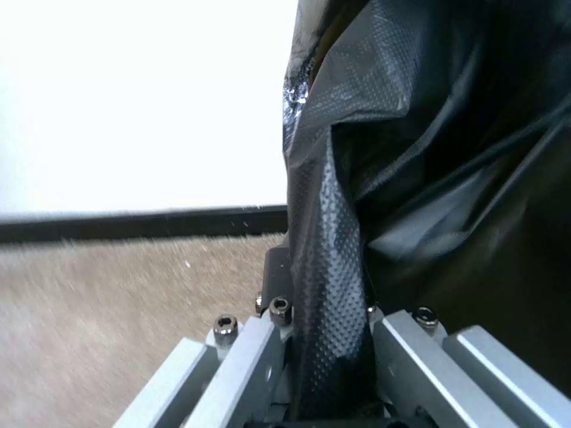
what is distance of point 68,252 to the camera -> Looks like 55.1 cm.
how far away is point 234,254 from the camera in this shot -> The depth is 56.3 cm.
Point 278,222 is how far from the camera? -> Its depth is about 57.2 cm.
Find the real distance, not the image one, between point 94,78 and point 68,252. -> Just about 28.9 cm.
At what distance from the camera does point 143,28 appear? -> It's about 37.3 cm away.
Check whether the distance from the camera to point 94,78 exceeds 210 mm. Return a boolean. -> True
